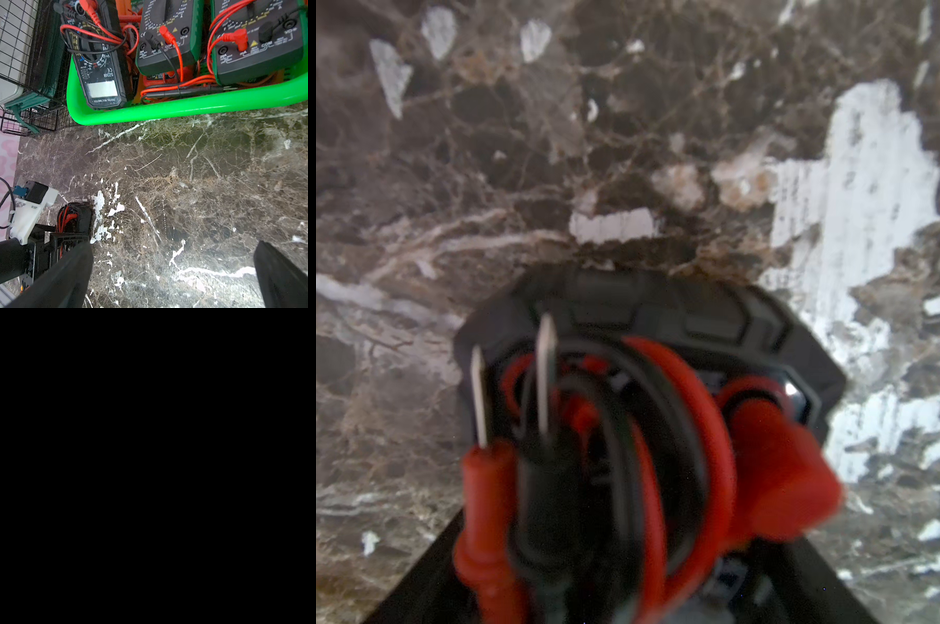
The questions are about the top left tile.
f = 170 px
> In a straight line, how far is the basket near [194, 108] from the fingertips? (in centimeters) Leave out the unit.
11.8
> In a straight line, how far is the grey-faced meter near [261, 57] from the fingertips? (in centimeters) Leave out the unit.
16.2
> In a straight line, how far is the black multimeter near [98, 66] from the fingertips? (in centimeters) Leave out the unit.
21.5
